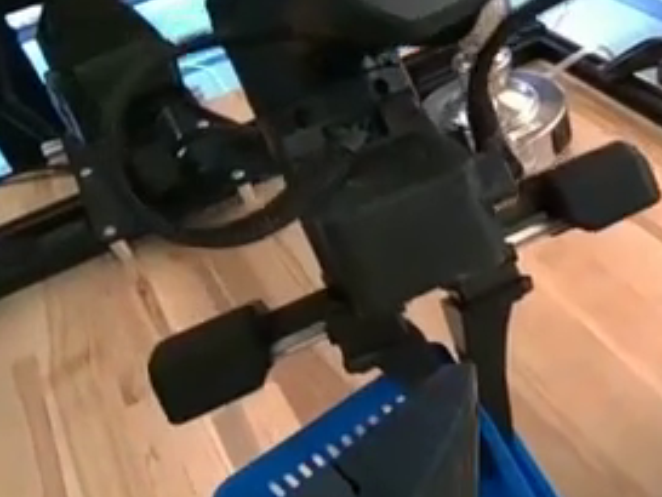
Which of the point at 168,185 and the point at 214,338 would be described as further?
the point at 168,185

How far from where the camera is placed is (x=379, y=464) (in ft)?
0.242

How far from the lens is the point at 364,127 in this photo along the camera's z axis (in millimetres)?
263

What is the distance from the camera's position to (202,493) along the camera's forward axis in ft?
1.568

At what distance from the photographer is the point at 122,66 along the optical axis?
60.5 centimetres

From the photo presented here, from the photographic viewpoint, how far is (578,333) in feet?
1.572

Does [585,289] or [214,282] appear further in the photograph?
[214,282]

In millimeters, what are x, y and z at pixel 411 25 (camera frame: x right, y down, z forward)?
(22, -60, 211)

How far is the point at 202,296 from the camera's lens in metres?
0.622

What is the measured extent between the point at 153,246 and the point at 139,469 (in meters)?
0.233

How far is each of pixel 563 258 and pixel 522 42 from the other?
315 mm

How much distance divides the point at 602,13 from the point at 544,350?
272.1 centimetres

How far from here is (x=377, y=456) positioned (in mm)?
76

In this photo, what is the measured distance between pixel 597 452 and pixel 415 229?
231 millimetres

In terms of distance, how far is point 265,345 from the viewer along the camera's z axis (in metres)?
0.288

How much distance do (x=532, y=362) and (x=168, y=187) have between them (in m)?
0.359

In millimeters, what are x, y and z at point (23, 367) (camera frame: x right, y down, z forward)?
(-213, 85, 620)

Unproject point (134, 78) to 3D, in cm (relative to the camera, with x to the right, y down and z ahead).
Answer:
(-13.6, -12.2, 61.1)

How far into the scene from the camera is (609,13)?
9.338 ft

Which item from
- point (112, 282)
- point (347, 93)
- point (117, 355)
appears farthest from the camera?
point (112, 282)

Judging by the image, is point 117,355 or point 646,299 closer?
point 646,299

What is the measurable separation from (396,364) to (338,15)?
13.5 cm

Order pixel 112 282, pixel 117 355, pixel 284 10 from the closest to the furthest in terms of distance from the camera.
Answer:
pixel 284 10 → pixel 117 355 → pixel 112 282
